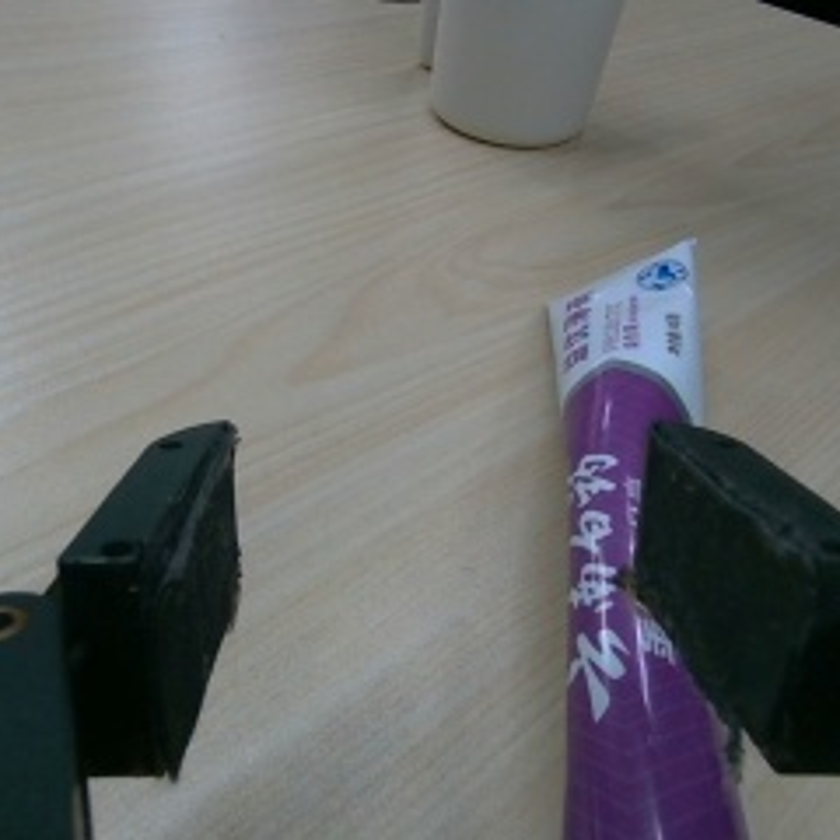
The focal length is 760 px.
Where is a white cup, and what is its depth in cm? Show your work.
Position in the image: (519, 47)
Endpoints: (435, 73), (600, 73)
Apparent size = 600 − 435 = 165 px
Physical size ≈ 6.6 cm
Depth = focal length × physical size / apparent size = 760 × 6.6 / 165 = 30.4 cm
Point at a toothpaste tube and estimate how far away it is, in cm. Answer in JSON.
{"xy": [652, 789], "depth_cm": 10.4}
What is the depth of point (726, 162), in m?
0.331
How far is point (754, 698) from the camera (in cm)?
7.4
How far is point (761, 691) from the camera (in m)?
0.072
